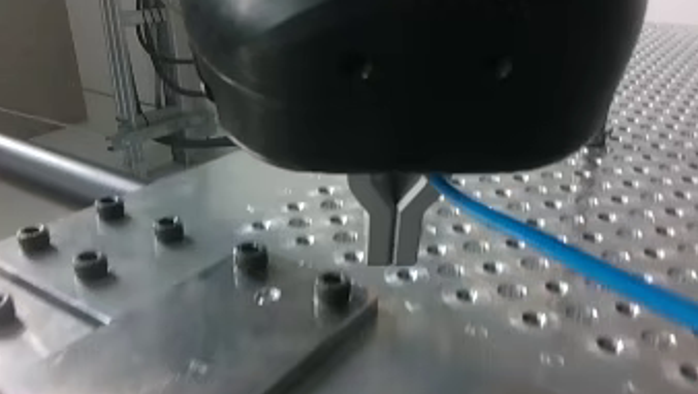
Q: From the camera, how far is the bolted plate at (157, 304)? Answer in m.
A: About 0.168 metres
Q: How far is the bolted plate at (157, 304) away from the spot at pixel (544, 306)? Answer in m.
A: About 0.108 metres
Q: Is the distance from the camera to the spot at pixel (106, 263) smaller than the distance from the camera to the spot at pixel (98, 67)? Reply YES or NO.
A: YES
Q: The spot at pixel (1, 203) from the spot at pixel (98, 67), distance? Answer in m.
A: About 0.786 metres
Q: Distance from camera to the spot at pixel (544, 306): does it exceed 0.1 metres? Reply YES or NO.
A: YES
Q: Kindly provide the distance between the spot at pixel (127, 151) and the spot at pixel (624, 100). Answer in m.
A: About 1.775 metres
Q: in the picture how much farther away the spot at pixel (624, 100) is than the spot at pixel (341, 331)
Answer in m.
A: About 0.233 metres
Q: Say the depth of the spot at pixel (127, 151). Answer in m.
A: About 1.946 metres
